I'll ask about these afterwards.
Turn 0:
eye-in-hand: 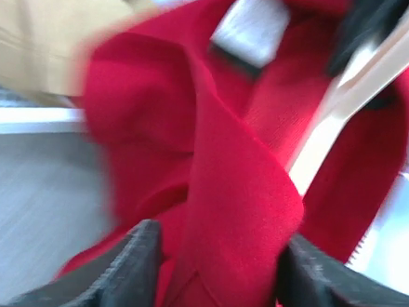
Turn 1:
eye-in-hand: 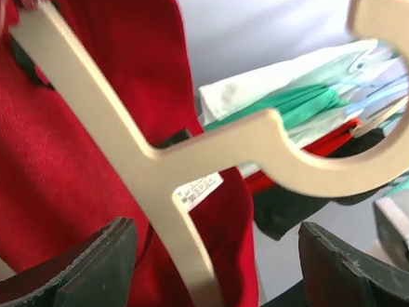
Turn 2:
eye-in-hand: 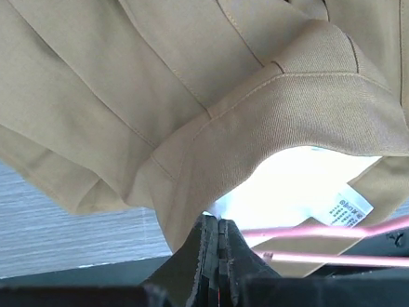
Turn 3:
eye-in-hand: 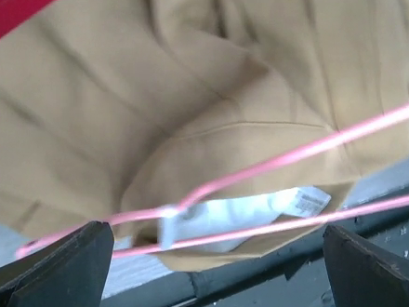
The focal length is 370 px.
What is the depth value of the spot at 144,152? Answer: 10.5 in
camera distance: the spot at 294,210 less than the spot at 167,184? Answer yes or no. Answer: no
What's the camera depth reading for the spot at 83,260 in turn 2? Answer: 11.2 in
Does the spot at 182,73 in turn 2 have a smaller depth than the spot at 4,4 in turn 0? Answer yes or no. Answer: yes
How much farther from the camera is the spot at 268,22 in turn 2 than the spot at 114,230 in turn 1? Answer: 3.7 in
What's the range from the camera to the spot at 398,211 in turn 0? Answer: 22.3 in
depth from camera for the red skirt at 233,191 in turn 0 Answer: 4.5 in
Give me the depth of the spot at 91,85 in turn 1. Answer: 4.9 in
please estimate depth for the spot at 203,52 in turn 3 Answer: 10.4 in
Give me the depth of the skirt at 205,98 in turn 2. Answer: 8.9 in
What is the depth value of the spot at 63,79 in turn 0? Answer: 14.6 in
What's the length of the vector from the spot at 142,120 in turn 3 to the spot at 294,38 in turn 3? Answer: 5.0 in
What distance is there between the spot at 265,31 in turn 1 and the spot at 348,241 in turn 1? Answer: 19.6 in
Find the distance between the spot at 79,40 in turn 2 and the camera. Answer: 8.7 in
